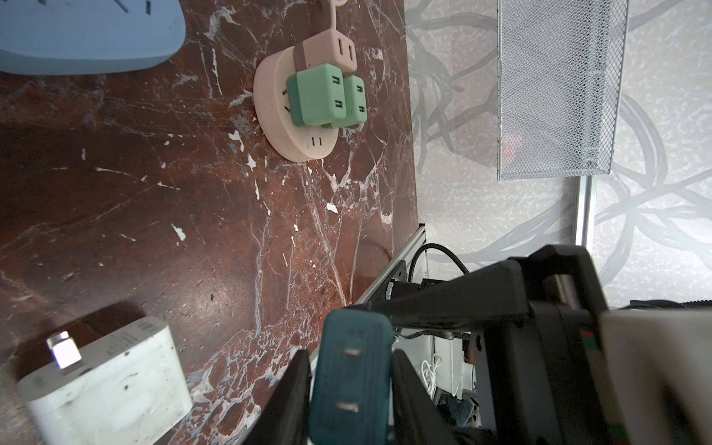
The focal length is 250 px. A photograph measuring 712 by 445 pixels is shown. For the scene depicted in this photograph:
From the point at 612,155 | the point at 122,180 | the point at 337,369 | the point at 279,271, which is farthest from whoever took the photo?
the point at 612,155

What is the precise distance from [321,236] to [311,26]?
0.239m

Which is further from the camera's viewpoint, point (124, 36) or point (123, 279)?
point (123, 279)

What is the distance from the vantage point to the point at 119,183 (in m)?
0.151

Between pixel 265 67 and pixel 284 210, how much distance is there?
126mm

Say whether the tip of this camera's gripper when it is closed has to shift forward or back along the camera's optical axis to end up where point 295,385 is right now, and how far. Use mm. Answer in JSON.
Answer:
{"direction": "back", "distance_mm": 20}

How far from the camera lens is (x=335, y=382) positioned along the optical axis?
0.276 feet

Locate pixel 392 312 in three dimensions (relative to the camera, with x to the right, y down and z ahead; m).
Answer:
(0.017, 0.037, 0.109)

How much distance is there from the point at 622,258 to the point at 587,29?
456mm

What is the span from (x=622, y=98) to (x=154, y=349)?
0.800m

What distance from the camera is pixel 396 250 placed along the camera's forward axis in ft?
1.835

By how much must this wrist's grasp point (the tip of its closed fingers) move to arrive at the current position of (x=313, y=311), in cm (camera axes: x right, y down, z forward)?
(-5.0, 5.3, 21.6)

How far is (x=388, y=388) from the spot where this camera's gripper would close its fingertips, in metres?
0.016

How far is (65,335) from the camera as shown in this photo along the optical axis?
124 mm

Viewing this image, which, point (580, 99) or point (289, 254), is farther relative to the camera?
point (580, 99)

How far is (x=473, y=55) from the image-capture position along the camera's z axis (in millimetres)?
594

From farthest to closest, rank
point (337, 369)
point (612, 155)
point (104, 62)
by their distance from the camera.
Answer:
point (612, 155), point (104, 62), point (337, 369)

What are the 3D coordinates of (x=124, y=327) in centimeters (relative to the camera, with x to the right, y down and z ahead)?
(-14.1, 6.0, 15.3)

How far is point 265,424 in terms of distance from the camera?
6.2 centimetres

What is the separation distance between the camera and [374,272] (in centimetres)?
46.3

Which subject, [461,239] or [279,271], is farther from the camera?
[461,239]

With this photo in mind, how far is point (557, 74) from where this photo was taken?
50.6 cm

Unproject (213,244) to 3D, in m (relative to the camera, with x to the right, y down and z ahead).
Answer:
(-0.113, 0.017, 0.201)

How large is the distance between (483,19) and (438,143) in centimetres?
26.6

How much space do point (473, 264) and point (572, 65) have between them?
18.68 inches

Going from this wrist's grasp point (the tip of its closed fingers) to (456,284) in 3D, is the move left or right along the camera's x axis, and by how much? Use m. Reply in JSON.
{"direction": "right", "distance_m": 0.043}

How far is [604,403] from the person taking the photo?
0.079 meters
